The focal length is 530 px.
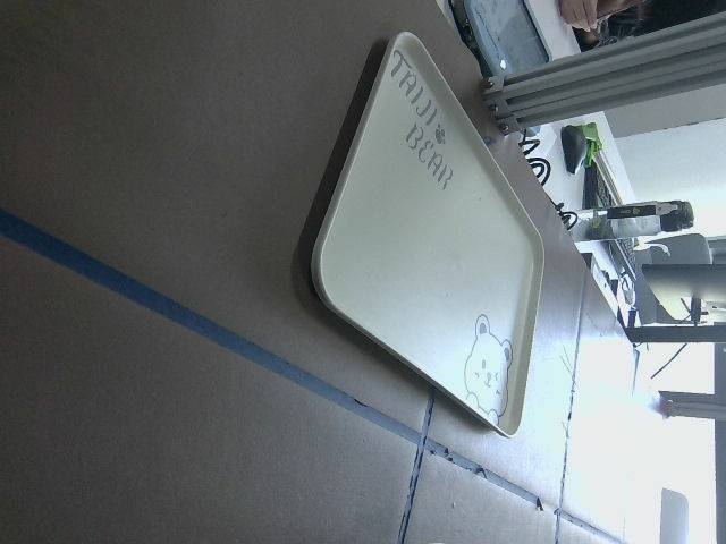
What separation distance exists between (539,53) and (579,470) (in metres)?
0.737

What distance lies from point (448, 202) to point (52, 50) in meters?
0.361

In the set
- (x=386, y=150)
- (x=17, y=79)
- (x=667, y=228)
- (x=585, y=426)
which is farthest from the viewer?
(x=667, y=228)

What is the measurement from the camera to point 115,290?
255 millimetres

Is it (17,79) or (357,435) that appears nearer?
(17,79)

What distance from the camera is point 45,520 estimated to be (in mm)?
226

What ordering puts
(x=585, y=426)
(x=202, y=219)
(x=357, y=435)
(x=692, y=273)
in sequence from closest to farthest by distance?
(x=202, y=219), (x=357, y=435), (x=585, y=426), (x=692, y=273)

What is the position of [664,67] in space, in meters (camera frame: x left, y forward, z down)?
(-0.287, 0.500, -0.198)

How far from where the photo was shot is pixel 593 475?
2.799ft

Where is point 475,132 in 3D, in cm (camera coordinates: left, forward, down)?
(-11.8, 55.0, -14.9)

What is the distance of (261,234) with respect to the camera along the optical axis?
1.078 ft

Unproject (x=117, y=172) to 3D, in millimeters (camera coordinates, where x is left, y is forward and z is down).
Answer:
(121, 258, -50)

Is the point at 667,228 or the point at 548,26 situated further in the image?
the point at 548,26

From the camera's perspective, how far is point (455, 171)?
53.4 cm

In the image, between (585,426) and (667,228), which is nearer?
(585,426)

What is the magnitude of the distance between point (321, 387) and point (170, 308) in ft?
0.421

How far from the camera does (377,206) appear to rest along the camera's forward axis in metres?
0.426

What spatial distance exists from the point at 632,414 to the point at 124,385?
3.574ft

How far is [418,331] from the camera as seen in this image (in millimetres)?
463

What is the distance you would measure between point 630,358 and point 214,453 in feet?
3.346

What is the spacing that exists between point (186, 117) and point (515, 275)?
45.8 cm

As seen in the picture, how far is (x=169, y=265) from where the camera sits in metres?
0.279

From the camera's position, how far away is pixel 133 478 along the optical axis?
0.844ft
